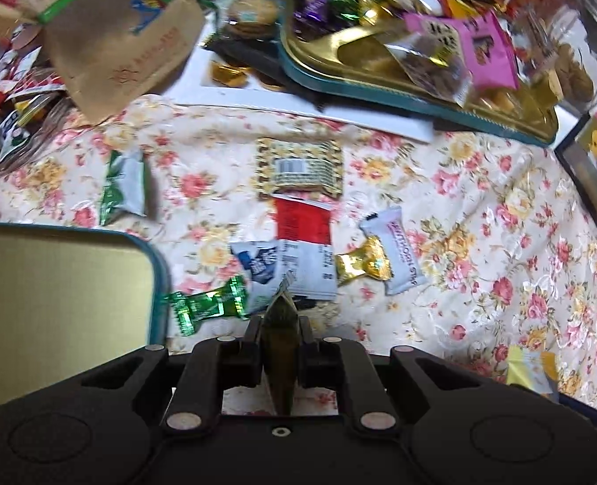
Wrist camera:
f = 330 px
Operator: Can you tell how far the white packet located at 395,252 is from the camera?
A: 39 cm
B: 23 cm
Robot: B: 23 cm
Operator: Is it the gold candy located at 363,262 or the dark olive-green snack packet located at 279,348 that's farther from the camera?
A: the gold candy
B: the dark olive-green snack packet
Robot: A: the gold candy
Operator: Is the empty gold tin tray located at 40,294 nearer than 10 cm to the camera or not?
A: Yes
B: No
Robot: B: No
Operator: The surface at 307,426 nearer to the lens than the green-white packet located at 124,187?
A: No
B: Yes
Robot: B: Yes
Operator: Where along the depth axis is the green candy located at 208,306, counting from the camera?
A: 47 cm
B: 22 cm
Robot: B: 22 cm
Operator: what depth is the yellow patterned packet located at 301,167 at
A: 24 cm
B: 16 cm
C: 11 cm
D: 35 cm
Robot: A: 24 cm
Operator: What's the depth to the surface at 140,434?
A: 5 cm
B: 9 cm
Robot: A: 5 cm
